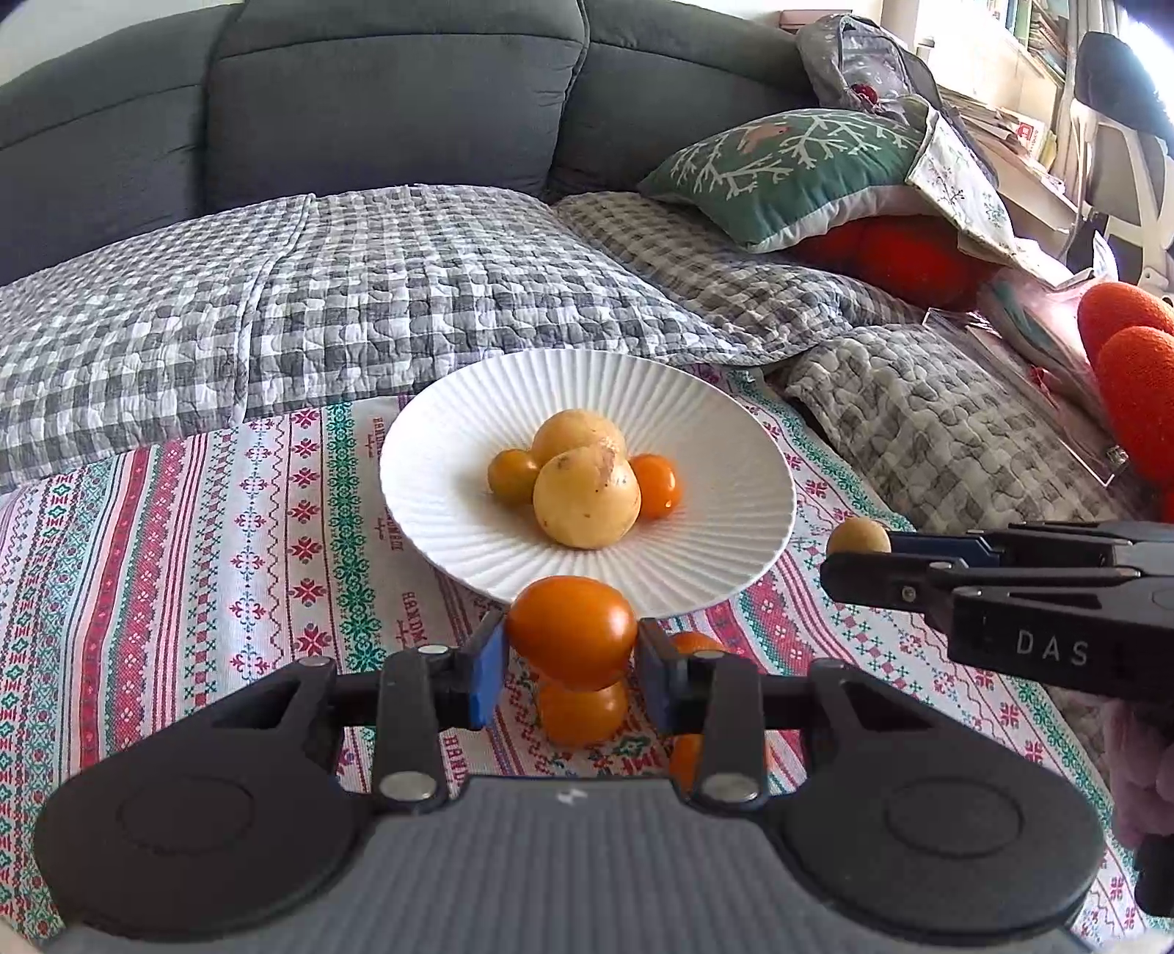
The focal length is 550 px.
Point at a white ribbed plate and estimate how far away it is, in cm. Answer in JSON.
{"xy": [687, 561], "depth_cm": 24.8}
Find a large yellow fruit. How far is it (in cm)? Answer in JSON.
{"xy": [585, 492], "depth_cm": 24.6}
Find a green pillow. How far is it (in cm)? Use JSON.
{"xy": [776, 180], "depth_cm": 45.4}
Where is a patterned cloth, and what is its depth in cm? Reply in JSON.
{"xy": [161, 577], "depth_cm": 22.9}
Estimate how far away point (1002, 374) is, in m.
0.374
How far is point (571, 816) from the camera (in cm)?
5.7
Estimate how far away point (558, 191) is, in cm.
77.5
